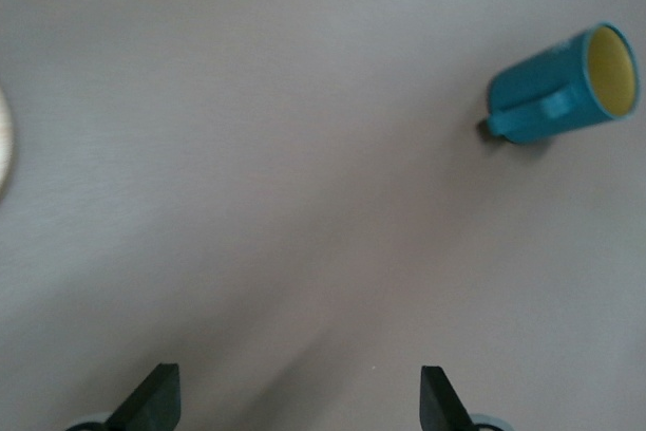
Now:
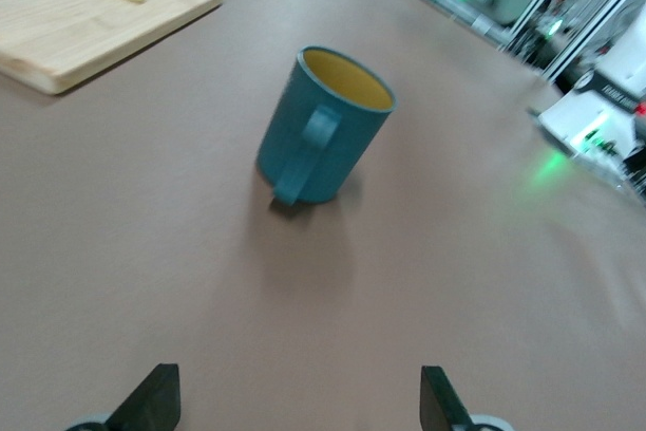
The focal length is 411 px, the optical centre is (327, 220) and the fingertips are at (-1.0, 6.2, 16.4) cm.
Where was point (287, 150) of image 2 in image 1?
[522, 97]
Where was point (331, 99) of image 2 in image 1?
[582, 87]
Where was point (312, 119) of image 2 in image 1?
[557, 94]
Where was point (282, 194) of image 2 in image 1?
[492, 123]
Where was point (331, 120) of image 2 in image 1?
[571, 103]
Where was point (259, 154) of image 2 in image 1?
[495, 79]
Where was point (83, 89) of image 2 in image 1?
out of view
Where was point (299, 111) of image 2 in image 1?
[552, 75]
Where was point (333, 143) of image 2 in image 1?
[560, 118]
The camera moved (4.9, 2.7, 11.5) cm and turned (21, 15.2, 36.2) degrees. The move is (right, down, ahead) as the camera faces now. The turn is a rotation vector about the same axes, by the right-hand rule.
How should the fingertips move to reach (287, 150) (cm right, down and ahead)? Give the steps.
Match in image 1: (522, 97)
Lens distortion: small
Corrected for the turn = (522, 97) rotated by (-21, -15.2, -36.2) degrees = (347, 198)
Shift in x = 347 - 287 = 60 px
Pixels from centre = 347 - 327 = 20 px
Depth = (focal length × move right - pixels from centre × move ahead) / shift = (411 × 4.9 - 20 × 11.5) / 60 = (2013.9 - 230) / 60 = 1783.9 / 60 = 29.7 cm
Right of the camera = (x - centre x) × depth / focal length = (287 - 327) × 29.7 / 411 = -2.9 cm
Down from the camera = (y - centre y) × depth / focal length = (150 - 220) × 29.7 / 411 = -5.1 cm
From the fingertips = (right, down, depth) - fingertips = (-2.9, -5.1, 29.7) - (-1.0, 6.2, 16.4) = (-1.9, -11.3, 13.3) cm
Between the fingers? no
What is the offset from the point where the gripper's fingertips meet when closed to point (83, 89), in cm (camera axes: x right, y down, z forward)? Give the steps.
Match in image 1: out of view, so can't triangulate
Estimated depth ≈ 30.0 cm
Right of the camera ≈ -18.0 cm
Down from the camera ≈ -9.7 cm
From the fingertips = (right, down, depth) - fingertips = (-18.0, -9.7, 30.0) - (-1.0, 6.2, 16.4) = (-17.0, -15.9, 13.6) cm
Between the fingers? no
